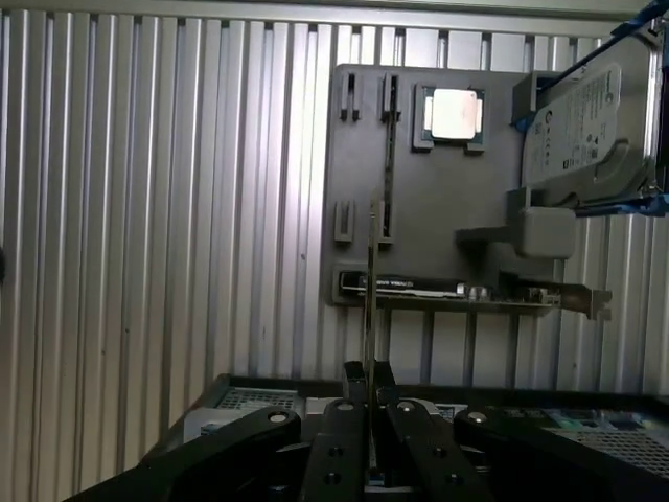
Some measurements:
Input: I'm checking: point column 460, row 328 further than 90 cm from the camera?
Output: no
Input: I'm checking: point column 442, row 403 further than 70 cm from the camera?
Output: no
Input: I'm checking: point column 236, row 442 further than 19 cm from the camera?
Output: no
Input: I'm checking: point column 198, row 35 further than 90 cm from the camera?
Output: no
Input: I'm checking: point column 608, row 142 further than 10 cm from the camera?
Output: yes
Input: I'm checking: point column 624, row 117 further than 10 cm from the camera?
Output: yes
